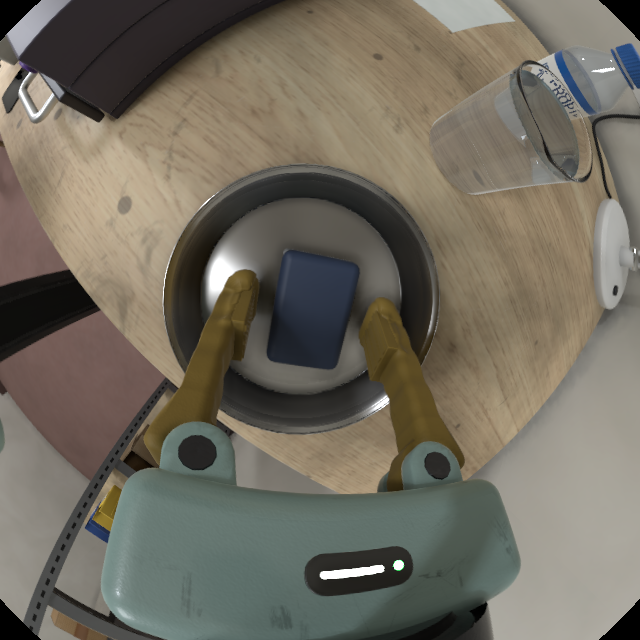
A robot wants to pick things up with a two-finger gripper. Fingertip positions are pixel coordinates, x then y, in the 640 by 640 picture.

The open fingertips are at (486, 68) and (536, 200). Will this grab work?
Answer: Yes

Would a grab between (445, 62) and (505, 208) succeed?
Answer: No

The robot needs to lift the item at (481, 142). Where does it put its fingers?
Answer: [[476, 73], [540, 200]]

